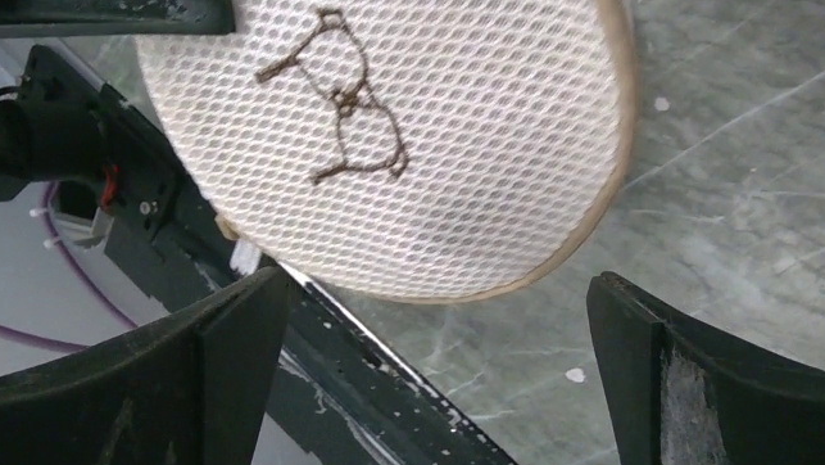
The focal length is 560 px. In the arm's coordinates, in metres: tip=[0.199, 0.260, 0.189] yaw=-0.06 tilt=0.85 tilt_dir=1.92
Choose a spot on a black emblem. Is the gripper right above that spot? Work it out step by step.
Black emblem: at (334, 100)
Going straight down, the gripper lands at: (489, 258)
Gap right in the picture ≈ -0.042 m
Gap up in the picture ≈ 0.051 m
Picture right, in the arm's axes = (cos(yaw), sin(yaw)) = (cos(-0.06), sin(-0.06)) = (0.998, -0.060)
Picture up, in the arm's axes = (-sin(yaw), cos(yaw)) = (0.060, 0.998)
Move = gap right · picture right + gap up · picture up = -0.042 · (0.998, -0.060) + 0.051 · (0.060, 0.998) = (-0.039, 0.053) m
Target = tip + move = (0.199, 0.260) + (-0.039, 0.053) = (0.160, 0.313) m
Distance to move = √((-0.039)² + 0.053²) = 0.066 m
Lined up (within 0.02 m)? 0.066 ≥ 0.02, so no
